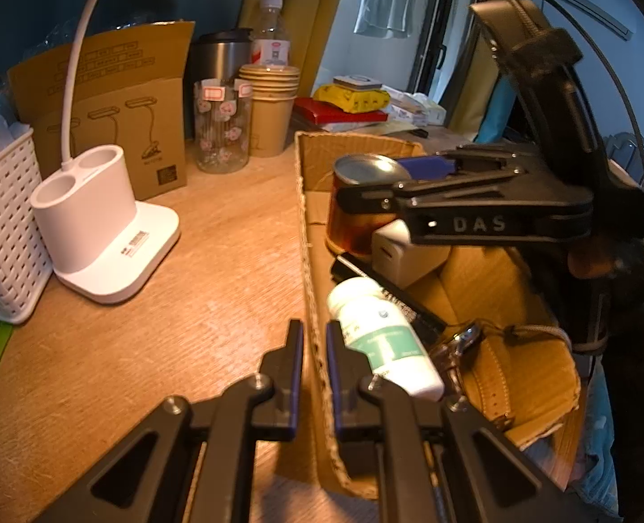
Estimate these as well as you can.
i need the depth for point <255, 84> 25.7 centimetres
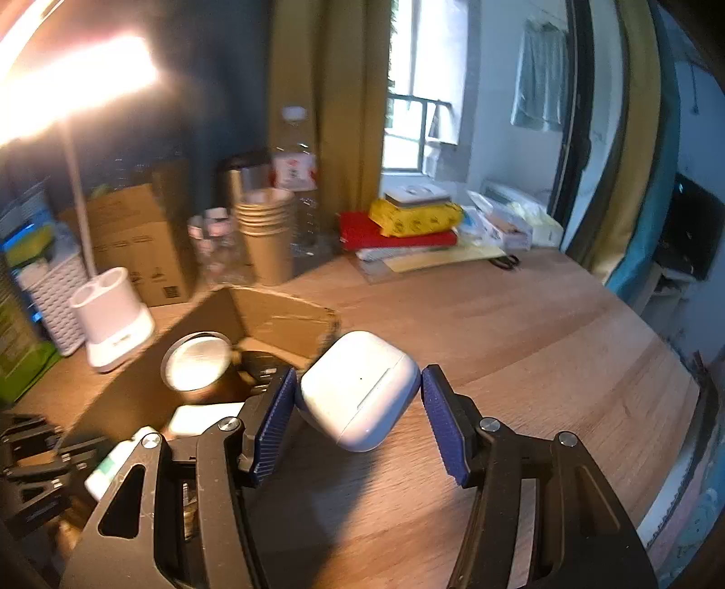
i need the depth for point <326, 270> 39.8 centimetres
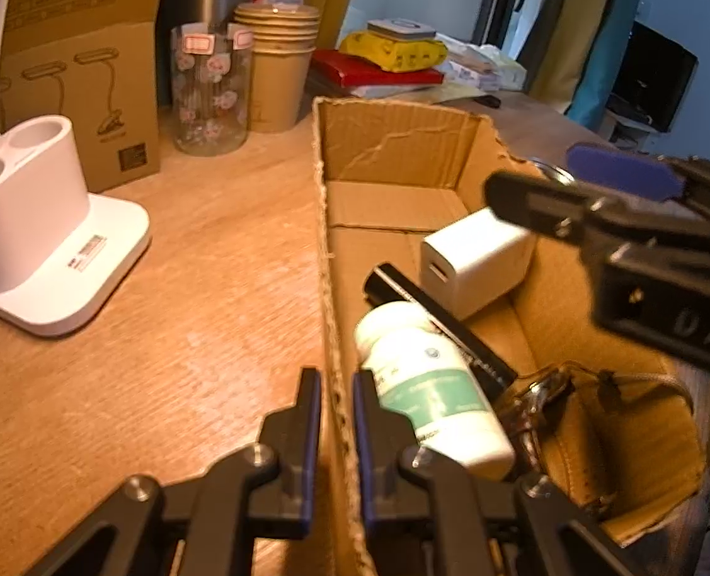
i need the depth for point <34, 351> 13.9 centimetres
